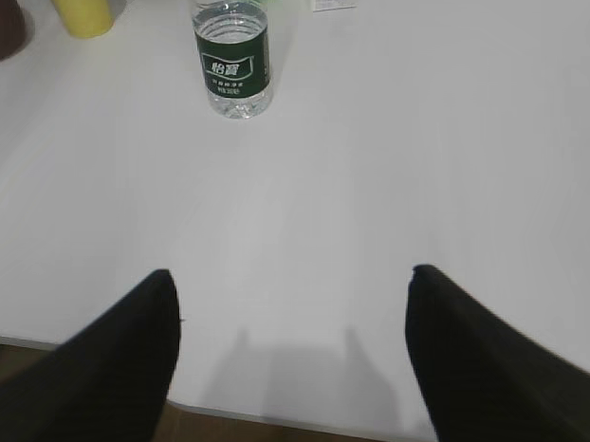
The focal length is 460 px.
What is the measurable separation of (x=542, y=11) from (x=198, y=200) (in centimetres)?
40.1

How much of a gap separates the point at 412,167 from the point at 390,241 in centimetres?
7.1

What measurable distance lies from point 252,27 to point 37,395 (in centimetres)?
32.3

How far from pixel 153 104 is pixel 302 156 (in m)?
0.14

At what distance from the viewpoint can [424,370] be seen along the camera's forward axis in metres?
0.11

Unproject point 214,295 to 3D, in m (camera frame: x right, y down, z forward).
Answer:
(-0.052, 0.049, 0.307)

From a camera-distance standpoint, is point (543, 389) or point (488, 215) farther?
point (488, 215)

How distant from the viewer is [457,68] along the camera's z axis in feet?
1.40

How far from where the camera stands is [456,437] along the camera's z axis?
0.306ft

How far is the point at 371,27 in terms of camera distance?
0.47 meters

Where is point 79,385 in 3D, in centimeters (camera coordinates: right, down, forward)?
(-3.2, 2.5, 7.2)

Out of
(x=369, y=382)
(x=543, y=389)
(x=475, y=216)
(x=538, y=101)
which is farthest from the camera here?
(x=538, y=101)

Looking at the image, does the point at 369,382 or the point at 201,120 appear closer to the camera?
the point at 369,382

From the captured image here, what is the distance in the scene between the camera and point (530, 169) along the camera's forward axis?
0.36m

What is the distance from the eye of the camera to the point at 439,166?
360 mm

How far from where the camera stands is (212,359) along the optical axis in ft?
0.93

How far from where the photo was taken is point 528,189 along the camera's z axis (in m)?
0.35

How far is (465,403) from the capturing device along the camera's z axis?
3.47 inches

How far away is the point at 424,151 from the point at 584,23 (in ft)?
0.83

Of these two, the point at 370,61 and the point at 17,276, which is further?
the point at 370,61

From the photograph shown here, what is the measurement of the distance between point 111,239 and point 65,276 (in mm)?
37

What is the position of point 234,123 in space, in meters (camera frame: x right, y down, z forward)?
(-0.051, -0.083, 0.393)

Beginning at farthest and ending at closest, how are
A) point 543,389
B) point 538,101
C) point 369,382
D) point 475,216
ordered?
point 538,101 > point 475,216 > point 369,382 > point 543,389
